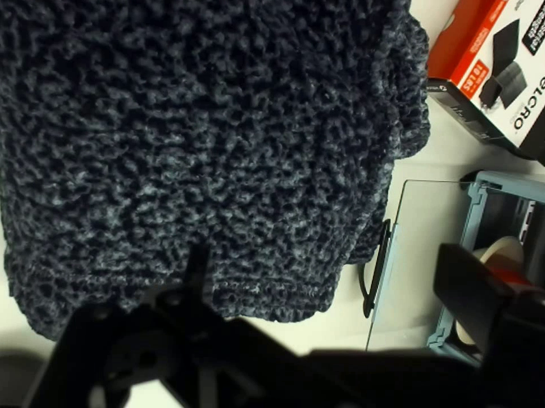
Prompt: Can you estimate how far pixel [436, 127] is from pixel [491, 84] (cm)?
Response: Approximately 7.9 cm

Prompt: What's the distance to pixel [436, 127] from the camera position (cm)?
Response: Approximately 56.1 cm

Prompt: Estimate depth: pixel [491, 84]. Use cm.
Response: Approximately 50.8 cm

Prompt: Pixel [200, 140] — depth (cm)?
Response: Approximately 27.4 cm

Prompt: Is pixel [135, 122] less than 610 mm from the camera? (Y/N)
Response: Y

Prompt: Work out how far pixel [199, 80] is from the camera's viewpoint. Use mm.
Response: Approximately 260 mm

